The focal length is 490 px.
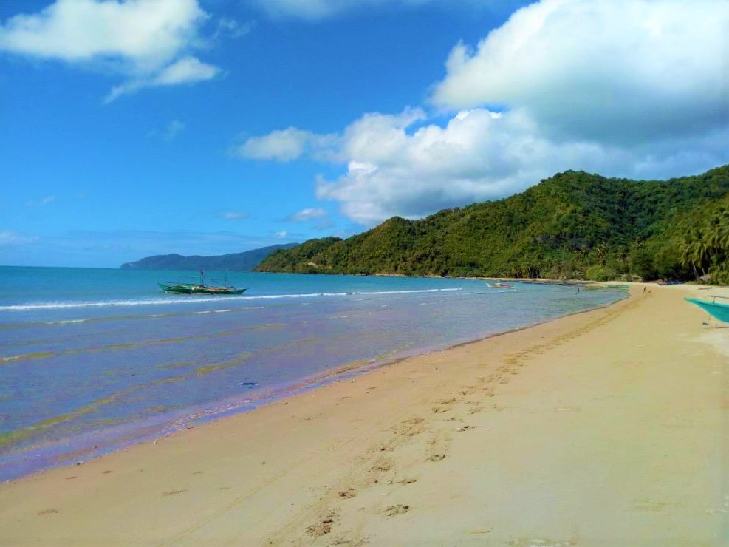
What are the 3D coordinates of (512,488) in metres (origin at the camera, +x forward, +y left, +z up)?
(4.62, -1.40, -2.02)

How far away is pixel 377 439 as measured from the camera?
6.93 meters

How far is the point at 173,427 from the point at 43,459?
1.93m

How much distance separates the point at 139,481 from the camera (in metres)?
5.99

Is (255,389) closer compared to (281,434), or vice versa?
(281,434)

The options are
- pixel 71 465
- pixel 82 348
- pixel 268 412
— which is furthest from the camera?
pixel 82 348

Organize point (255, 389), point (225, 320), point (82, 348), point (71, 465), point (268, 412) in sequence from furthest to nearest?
point (225, 320) → point (82, 348) → point (255, 389) → point (268, 412) → point (71, 465)

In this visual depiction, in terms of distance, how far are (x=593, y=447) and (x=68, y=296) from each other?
5393 centimetres

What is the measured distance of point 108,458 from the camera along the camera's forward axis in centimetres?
696

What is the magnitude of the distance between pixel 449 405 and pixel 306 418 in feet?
8.25

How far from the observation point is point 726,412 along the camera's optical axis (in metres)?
6.26

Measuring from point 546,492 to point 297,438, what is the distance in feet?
13.1

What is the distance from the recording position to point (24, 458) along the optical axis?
23.2 feet

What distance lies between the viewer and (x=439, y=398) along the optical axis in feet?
30.8

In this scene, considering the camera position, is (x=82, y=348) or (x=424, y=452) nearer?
(x=424, y=452)

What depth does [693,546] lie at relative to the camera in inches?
130

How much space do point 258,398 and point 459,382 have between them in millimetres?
4406

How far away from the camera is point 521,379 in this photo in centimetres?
1060

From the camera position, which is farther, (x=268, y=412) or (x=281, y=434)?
(x=268, y=412)

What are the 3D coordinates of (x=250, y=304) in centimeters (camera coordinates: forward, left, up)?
(4297, 998, -275)

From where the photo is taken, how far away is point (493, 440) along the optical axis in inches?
245

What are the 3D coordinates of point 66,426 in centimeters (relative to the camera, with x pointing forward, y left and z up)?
(861, 523, -268)

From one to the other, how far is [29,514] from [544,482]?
17.5ft
